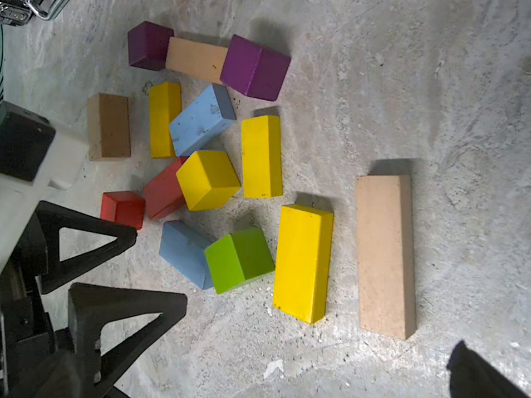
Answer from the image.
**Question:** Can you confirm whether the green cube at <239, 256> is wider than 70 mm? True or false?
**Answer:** false

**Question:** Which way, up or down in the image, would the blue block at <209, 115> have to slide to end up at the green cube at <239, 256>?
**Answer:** down

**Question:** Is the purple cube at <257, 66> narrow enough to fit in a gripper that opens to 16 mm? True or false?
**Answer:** false

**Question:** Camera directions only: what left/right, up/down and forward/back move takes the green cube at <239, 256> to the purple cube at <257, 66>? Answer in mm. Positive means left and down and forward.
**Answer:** (-12, -110, -6)

